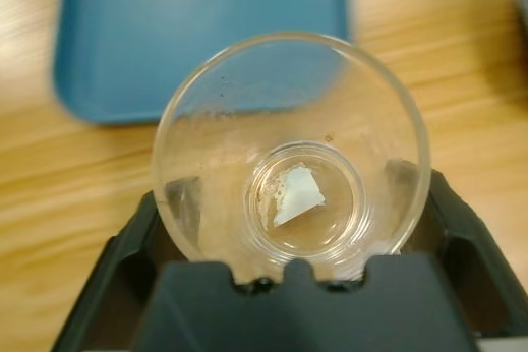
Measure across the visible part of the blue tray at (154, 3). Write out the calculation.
Physical size ≈ 16.8 cm
Edges: (59, 29), (347, 29)
Apparent size = 347 - 59 = 288 px
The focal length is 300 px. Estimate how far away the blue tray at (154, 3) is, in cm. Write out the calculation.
Depth = focal length * physical size / apparent size = 300 * 16.8 / 288 = 17.5 cm
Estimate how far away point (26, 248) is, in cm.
16.6
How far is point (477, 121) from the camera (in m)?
0.162
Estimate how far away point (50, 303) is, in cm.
16.1
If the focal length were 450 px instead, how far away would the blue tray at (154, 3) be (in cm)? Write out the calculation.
Depth = focal length * physical size / apparent size = 450 * 16.8 / 288 = 26.2 cm
